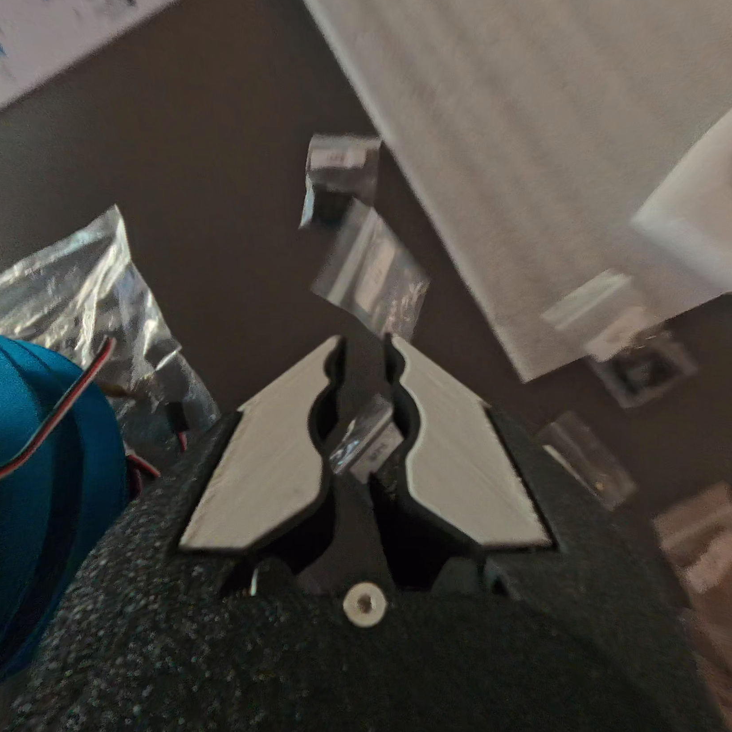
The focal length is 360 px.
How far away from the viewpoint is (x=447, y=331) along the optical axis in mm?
176

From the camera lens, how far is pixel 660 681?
4.6cm

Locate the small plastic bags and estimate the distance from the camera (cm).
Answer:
[372,267], 18.7 cm

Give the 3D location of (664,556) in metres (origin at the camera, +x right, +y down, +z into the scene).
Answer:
(0.122, 0.078, 0.143)

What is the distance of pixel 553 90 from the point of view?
0.657 feet

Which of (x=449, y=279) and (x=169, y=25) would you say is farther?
(x=169, y=25)

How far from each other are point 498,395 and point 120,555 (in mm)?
149

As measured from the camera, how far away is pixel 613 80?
198 millimetres

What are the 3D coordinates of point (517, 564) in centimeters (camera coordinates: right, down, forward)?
(2.6, 3.3, 5.9)

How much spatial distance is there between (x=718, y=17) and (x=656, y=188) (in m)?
0.117

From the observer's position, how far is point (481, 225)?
18.5 centimetres

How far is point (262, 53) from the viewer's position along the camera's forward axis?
9.01 inches

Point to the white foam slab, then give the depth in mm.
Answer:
(520,109), 199 mm

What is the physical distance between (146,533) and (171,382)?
0.414ft

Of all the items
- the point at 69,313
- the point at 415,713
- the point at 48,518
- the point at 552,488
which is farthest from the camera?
the point at 69,313

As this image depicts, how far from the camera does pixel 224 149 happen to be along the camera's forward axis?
8.39 inches

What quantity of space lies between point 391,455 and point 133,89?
0.892ft

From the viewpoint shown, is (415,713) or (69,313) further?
(69,313)

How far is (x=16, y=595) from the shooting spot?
0.303ft
